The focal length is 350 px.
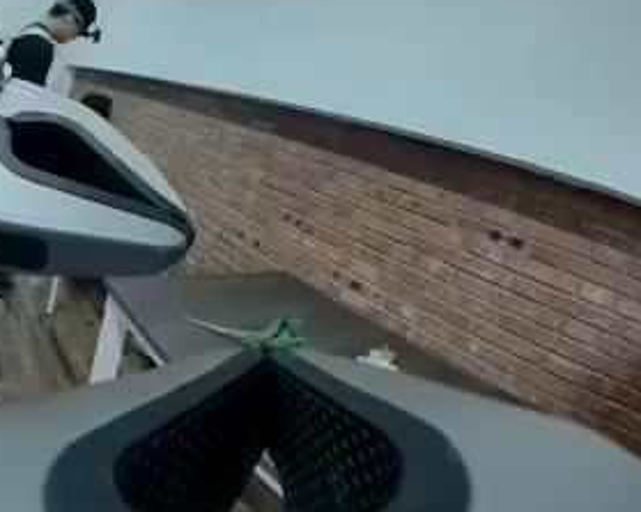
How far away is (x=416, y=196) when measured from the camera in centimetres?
122.0

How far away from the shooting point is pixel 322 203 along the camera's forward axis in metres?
1.417

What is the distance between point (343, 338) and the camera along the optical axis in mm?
1062

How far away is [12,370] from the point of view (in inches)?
43.84

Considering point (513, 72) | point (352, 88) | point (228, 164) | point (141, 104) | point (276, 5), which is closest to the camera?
point (513, 72)

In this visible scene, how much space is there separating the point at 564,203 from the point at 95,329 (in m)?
2.100

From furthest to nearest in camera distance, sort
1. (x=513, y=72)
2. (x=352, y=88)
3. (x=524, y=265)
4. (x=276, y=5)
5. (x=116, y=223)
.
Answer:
(x=276, y=5)
(x=352, y=88)
(x=524, y=265)
(x=513, y=72)
(x=116, y=223)

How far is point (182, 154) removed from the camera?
190.1 cm

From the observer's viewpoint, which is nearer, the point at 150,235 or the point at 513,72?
the point at 150,235

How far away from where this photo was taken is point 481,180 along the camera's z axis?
1104 millimetres

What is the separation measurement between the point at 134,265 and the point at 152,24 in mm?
2709

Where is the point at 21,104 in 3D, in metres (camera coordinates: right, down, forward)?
(-0.132, -0.062, 0.110)

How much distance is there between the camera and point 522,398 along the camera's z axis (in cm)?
104.0

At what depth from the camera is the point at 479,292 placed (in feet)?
3.662

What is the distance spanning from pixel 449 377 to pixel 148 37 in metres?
2.656

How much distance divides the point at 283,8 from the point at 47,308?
1.986m

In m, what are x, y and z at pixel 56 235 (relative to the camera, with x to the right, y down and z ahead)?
(-0.089, -0.004, 0.098)

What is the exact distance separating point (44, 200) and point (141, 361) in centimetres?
173.2

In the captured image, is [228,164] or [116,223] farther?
[228,164]

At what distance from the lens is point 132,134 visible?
2238 millimetres

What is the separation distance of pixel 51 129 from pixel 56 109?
0.037ft

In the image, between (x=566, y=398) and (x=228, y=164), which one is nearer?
(x=566, y=398)

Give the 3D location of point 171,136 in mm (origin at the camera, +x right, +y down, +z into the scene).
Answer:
(-942, -737, 1969)
